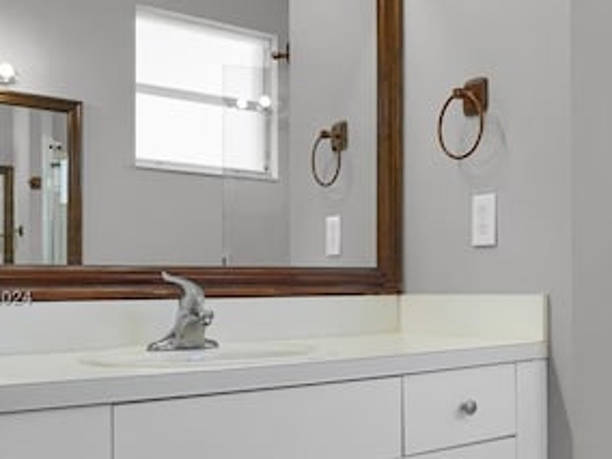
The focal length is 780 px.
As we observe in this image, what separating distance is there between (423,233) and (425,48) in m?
0.51

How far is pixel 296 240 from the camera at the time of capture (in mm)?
2102

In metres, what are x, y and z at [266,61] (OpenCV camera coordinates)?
(-0.09, -0.43, 2.11)

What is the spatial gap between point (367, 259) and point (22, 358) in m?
0.90

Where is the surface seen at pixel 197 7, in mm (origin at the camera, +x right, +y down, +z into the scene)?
(-252, -537, 2035)

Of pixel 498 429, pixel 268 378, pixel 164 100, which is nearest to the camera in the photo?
pixel 268 378

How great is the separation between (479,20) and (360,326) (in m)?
0.86

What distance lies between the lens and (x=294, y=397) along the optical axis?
4.62ft

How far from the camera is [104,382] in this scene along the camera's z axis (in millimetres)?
1246

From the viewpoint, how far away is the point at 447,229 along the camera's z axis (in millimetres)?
2050

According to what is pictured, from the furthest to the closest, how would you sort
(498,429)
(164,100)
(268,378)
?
(164,100) > (498,429) > (268,378)

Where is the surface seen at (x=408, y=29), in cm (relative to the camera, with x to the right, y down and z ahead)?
(29, -56, 223)

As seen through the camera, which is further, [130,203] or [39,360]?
[130,203]

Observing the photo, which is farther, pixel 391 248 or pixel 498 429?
pixel 391 248

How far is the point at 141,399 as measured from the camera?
127cm

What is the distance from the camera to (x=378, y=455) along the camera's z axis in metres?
1.49

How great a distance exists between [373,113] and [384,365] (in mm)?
918

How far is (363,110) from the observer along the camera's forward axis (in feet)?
7.25

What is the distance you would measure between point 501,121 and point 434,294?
0.50 metres

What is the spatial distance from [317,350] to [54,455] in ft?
2.31

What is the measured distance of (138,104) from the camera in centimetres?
194

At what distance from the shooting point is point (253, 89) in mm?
2099
